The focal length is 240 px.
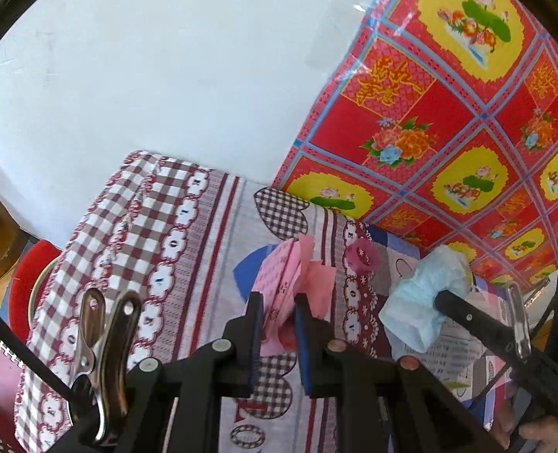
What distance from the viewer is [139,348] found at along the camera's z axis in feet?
0.505

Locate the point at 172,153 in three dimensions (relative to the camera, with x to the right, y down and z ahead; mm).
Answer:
(-134, -94, 269)

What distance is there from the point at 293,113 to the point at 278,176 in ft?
0.286

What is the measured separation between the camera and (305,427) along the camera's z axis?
0.162 metres

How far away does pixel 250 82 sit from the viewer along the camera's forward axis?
192mm

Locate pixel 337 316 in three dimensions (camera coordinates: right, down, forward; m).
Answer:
(0.063, 0.096, 0.237)

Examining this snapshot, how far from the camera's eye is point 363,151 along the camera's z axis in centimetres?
23.0

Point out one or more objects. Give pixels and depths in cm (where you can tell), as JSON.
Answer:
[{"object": "red stool", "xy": [28, 272]}, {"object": "pink round cap", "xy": [363, 255], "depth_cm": 29.5}, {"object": "mask", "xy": [424, 295], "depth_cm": 19.0}, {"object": "red flowered wall cloth", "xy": [460, 129], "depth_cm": 17.9}, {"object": "patterned tablecloth", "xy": [191, 253], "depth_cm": 21.7}]

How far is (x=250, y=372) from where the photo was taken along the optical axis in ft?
0.227

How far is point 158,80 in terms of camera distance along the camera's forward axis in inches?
7.41

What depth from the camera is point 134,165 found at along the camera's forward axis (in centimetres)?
24.6

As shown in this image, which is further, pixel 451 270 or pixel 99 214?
pixel 99 214

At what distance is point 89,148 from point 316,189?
0.342 metres

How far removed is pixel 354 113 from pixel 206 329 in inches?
9.24

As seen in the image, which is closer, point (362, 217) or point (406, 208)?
point (406, 208)

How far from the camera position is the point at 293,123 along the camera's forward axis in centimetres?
22.4

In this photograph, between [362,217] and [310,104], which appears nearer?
[310,104]

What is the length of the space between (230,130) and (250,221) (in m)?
0.102
